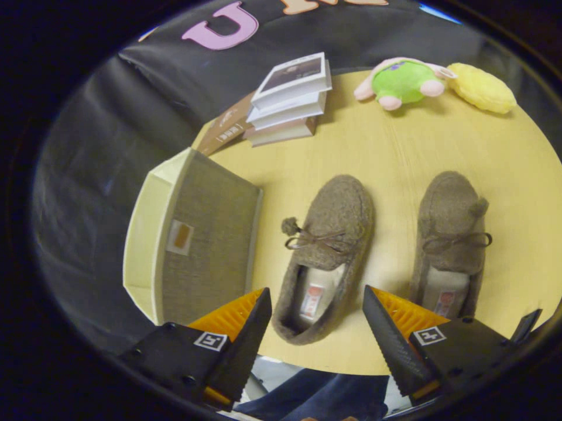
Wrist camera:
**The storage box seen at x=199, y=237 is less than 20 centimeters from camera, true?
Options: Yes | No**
No

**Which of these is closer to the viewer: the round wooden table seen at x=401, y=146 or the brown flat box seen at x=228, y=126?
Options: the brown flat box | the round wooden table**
the round wooden table

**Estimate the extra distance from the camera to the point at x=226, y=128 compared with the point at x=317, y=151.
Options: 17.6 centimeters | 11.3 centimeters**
11.3 centimeters

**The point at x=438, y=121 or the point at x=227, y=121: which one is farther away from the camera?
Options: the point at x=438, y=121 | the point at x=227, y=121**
the point at x=227, y=121

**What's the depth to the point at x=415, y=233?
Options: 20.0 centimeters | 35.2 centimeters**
20.0 centimeters

